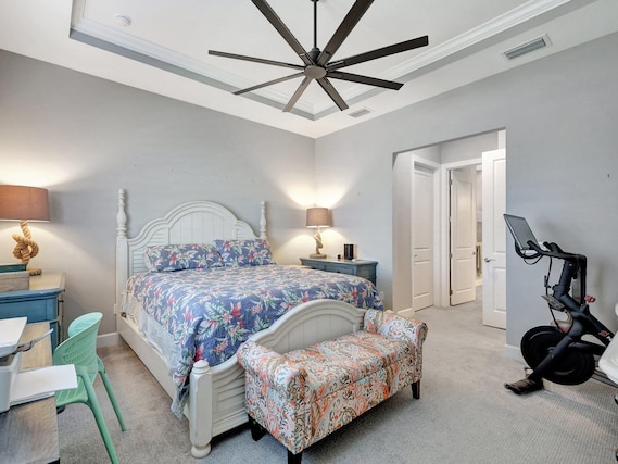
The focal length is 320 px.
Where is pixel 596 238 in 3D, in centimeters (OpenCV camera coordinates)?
(230, 5, 263)

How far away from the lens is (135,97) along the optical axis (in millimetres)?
3375

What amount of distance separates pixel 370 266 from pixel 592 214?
7.27ft

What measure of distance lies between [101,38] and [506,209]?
3.96 meters

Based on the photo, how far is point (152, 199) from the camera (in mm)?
3478

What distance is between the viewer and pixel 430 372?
8.99ft

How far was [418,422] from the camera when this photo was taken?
2028 millimetres

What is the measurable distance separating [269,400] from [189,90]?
3.24 metres

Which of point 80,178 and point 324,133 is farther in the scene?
point 324,133

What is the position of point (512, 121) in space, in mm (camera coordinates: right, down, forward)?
(1916, -1049, 3075)

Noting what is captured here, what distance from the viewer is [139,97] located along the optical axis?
341 cm

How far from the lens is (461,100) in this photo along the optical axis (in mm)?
3424

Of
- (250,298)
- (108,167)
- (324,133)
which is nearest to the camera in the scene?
(250,298)

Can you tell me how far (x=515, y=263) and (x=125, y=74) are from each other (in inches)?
166

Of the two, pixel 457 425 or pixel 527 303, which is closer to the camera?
pixel 457 425

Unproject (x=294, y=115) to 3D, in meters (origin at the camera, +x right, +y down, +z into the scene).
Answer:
(-0.20, -1.55, 4.22)

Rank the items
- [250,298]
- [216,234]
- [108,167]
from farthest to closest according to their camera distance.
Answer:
1. [216,234]
2. [108,167]
3. [250,298]

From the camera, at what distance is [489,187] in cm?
412

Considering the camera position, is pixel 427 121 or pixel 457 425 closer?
pixel 457 425

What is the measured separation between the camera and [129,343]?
289cm

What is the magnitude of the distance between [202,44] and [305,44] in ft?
3.07

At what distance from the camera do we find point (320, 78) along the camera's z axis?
91.6 inches

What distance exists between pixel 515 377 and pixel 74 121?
15.2 feet
